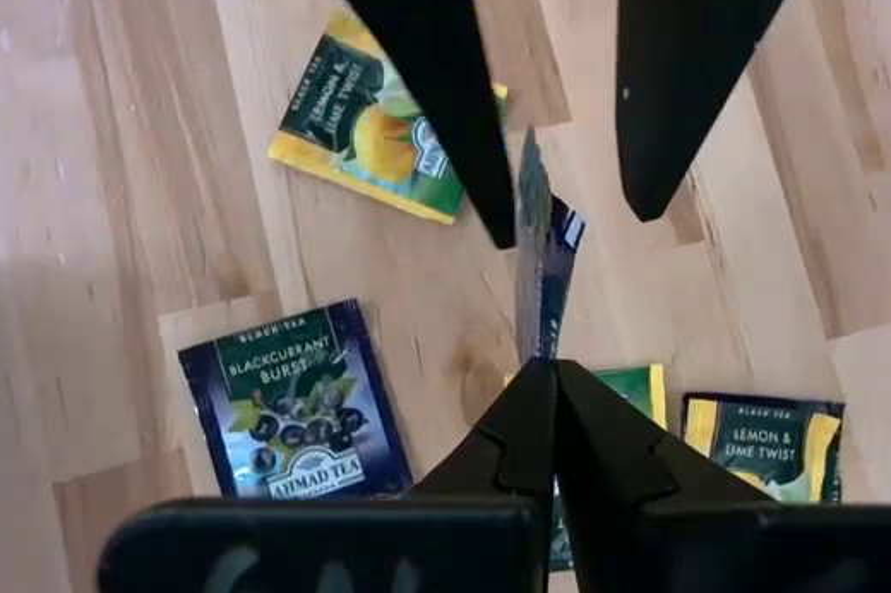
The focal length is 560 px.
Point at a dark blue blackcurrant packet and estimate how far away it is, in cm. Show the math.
Position in the image: (285, 379)
Edges: (208, 447), (385, 392)
Size in pixels = sqrt((385 - 208)^2 + (447 - 392)^2) = 185 px
True size: about 6.5 cm
Depth = focal length * true size / size in pixels = 560 * 6.5 / 185 = 19.7 cm
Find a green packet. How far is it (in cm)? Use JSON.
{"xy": [768, 436], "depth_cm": 22.2}
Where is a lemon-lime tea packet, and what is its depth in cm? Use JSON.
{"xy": [357, 139], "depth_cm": 22.0}
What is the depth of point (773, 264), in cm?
24.5
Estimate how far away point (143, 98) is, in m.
0.213
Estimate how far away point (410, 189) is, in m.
0.221
